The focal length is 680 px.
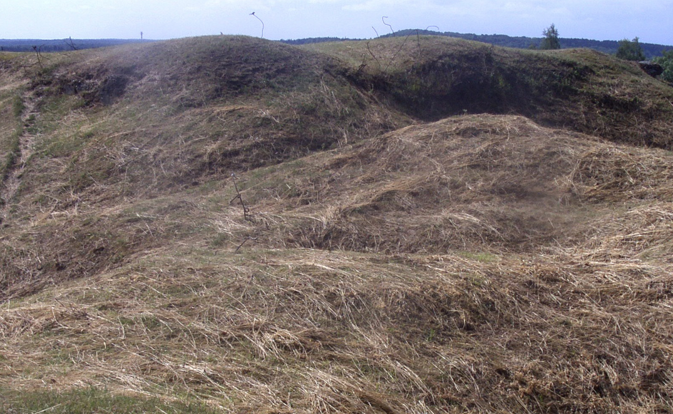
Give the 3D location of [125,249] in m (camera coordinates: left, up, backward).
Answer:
(2.70, -0.55, -8.80)

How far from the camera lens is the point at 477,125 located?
12157mm

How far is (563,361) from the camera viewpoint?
18.1 ft

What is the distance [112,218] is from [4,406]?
5506 millimetres

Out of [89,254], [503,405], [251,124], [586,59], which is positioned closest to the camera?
[503,405]

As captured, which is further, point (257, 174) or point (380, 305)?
point (257, 174)

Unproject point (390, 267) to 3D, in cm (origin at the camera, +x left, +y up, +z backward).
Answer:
(-59, -65, -728)

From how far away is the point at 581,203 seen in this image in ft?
30.6

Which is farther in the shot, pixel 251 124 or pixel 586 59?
pixel 586 59

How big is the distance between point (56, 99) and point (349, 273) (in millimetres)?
10694

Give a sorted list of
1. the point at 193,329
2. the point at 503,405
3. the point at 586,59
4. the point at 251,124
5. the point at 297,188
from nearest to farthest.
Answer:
the point at 503,405, the point at 193,329, the point at 297,188, the point at 251,124, the point at 586,59

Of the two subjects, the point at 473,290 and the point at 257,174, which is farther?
the point at 257,174

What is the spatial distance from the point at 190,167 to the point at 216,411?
780cm

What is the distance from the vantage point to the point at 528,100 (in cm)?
1678

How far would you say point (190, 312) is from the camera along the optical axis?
6409mm

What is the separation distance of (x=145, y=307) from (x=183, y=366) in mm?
1411

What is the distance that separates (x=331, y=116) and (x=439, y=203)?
16.0ft

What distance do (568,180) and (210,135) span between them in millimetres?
6491

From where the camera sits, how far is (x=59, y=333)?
618 centimetres

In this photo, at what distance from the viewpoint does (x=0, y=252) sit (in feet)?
29.8

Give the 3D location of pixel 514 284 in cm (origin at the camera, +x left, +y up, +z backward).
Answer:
(-178, -78, -666)

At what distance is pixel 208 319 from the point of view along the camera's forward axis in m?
6.24

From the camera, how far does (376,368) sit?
5.33 metres
